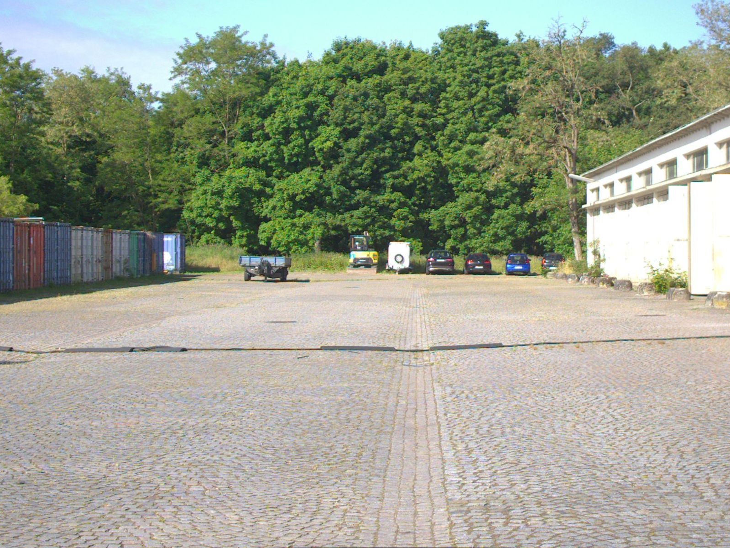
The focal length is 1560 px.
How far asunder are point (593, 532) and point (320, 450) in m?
3.96

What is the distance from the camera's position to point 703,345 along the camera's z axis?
81.5 ft

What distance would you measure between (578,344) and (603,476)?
15.5 m

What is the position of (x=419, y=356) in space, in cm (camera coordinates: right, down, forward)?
(85, 130, 2464)

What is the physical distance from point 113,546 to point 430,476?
3.46 metres

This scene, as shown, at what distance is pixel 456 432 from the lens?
13840mm

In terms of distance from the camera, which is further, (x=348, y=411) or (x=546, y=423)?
(x=348, y=411)

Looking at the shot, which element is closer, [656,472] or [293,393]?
[656,472]

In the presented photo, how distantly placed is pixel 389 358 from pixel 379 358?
0.18 metres

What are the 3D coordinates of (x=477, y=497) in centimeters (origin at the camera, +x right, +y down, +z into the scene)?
(72, 143, 1007)

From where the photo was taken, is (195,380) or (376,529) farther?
(195,380)

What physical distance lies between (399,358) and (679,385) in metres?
6.76

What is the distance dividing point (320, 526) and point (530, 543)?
125cm

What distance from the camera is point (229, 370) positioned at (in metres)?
21.1

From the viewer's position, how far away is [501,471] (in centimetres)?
1128

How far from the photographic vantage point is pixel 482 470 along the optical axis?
1127 cm

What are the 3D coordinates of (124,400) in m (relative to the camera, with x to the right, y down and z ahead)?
(-2.54, 1.32, 16.51)

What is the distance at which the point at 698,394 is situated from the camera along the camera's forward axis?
16720 mm

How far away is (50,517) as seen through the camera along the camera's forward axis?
9.04 metres

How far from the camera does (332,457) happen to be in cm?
1195

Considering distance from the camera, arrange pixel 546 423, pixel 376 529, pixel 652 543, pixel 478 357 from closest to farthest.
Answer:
1. pixel 652 543
2. pixel 376 529
3. pixel 546 423
4. pixel 478 357

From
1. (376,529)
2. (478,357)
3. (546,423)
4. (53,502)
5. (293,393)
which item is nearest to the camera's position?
(376,529)

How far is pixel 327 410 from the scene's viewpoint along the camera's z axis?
618 inches
